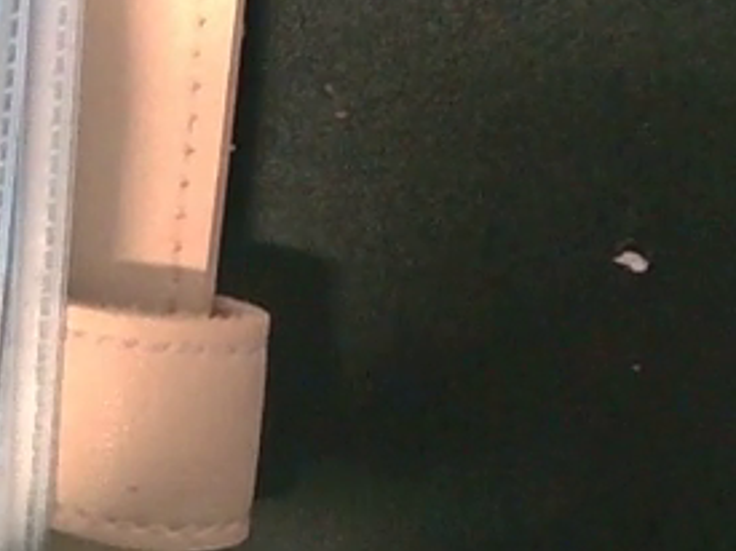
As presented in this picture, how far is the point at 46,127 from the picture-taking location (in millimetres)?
88

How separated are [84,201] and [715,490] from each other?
0.206 feet

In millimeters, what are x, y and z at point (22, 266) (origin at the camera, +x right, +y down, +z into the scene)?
(-31, -1, 90)

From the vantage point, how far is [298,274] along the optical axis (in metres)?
0.101

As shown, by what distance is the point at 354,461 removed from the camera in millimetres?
103

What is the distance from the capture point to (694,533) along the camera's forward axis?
0.326 ft

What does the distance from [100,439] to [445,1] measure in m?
0.050

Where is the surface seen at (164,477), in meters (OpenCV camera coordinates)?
(-0.018, 0.018, 0.093)

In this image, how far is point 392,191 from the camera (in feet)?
0.324

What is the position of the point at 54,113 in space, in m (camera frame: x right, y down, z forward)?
(-0.027, -0.014, 0.088)

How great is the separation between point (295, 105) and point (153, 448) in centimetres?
3.4

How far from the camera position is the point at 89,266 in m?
0.093

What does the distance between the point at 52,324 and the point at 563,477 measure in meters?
0.049

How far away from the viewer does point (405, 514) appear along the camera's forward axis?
103mm

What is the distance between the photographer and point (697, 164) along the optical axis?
95 millimetres

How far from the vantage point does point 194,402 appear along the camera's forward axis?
0.303 ft

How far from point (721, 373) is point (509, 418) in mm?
19

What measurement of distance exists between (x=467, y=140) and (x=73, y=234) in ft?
0.120
